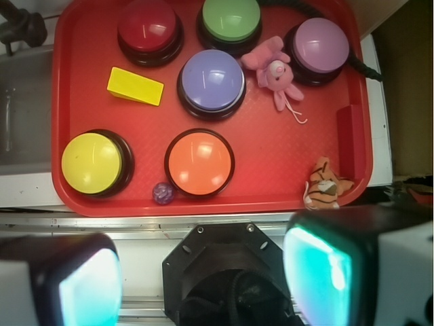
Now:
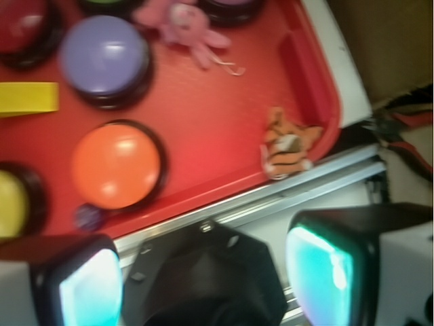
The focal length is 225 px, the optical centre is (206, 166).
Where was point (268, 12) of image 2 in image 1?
[338, 83]
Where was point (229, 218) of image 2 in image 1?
[266, 227]
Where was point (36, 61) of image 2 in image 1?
[154, 63]
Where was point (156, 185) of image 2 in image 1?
[221, 186]
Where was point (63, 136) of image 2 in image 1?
[158, 126]
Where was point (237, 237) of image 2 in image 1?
[267, 243]
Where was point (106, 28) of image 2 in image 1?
[222, 62]
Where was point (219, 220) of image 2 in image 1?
[258, 226]
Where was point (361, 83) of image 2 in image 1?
[391, 157]
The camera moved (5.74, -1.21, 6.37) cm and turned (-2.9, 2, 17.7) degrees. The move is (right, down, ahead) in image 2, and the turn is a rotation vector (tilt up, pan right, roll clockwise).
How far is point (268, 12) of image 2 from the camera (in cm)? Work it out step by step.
In image 1: (338, 83)
Lens distortion: too large to triangulate
Depth by eye ≈ 22.5 cm
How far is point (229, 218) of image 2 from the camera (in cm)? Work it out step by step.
In image 1: (266, 227)
Lens distortion: small
Without the rotation = (266, 227) rotated by (2.9, -2, -17.7) degrees = (271, 195)
Disparity in x = 271 − 229 = 42 px
Pixels from centre = 271 − 206 = 65 px
Depth = (focal length × move right − pixels from centre × move ahead) / disparity = (225 × 5.74 − 65 × 6.37) / 42 = (1291.5 − 414.05) / 42 = 877.45 / 42 = 20.9 cm
